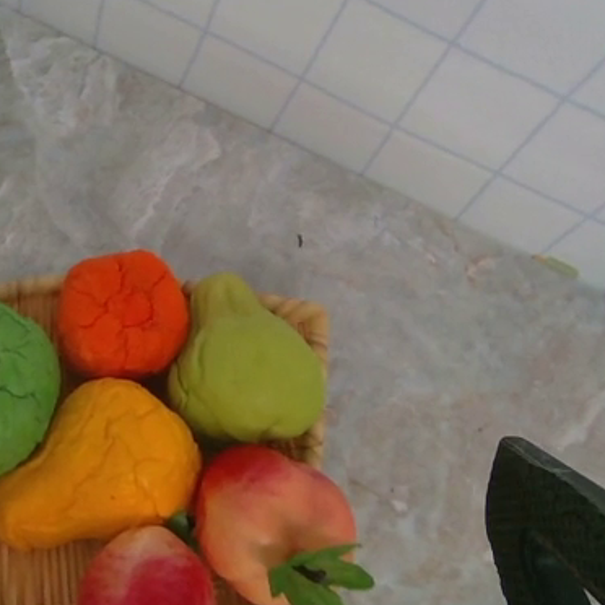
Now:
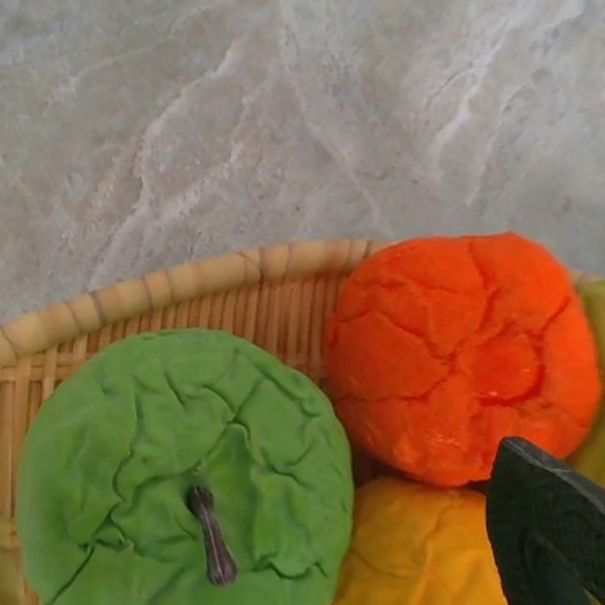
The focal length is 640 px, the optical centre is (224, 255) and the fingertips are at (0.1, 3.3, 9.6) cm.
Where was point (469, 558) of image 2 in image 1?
[114, 390]
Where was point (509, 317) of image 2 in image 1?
[134, 284]
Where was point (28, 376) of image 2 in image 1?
out of view
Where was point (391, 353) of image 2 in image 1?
[75, 306]
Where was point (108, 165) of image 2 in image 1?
out of view
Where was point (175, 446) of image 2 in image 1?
out of view
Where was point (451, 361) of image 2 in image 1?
[105, 306]
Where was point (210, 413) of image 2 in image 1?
out of view
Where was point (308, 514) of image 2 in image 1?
[25, 369]
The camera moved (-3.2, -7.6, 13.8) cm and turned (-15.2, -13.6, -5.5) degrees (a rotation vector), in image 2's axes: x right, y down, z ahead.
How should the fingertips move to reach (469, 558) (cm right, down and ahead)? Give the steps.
Match in image 1: (114, 390)
Lens distortion: small
Without the rotation = (114, 390) rotated by (15.2, 13.6, 5.5) degrees = (264, 214)
Parallax in y = 214 - 558 = -344 px
Pixels from centre = 214 - 255 = -41 px
Depth = (focal length · move down - pixels from centre · move ahead) / parallax = (640 · (-7.6) - (-41) · 13.8) / (-344) = (-4864 - (-565.8)) / (-344) = -4298.2 / (-344) = 12.5 cm
Right of the camera = (x - centre x) · depth / focal length = (469 - 224) · 12.5 / 640 = 4.8 cm
Down from the camera = (y - centre y) · depth / focal length = (558 - 255) · 12.5 / 640 = 5.9 cm
Offset = (right, down, depth) - fingertips = (4.8, 5.9, 12.5) - (0.1, 3.3, 9.6) = (4.7, 2.6, 2.9) cm
Between the fingers? no
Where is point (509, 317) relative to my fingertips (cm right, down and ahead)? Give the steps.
Match in image 1: (134, 284)
Lens distortion: small
Without the rotation = (134, 284) rotated by (15.2, 13.6, 5.5) degrees = (293, 110)
Parallax in x = 293 - 509 = -216 px
Pixels from centre = 293 - 224 = 69 px
Depth = (focal length · move right - pixels from centre · move ahead) / parallax = (640 · (-3.2) - 69 · 13.8) / (-216) = (-2048 - 952.2) / (-216) = -3000.2 / (-216) = 13.9 cm
Right of the camera = (x - centre x) · depth / focal length = (509 - 224) · 13.9 / 640 = 6.2 cm
Down from the camera = (y - centre y) · depth / focal length = (317 - 255) · 13.9 / 640 = 1.3 cm
Offset = (right, down, depth) - fingertips = (6.2, 1.3, 13.9) - (0.1, 3.3, 9.6) = (6.1, -2.0, 4.3) cm
Between the fingers? no
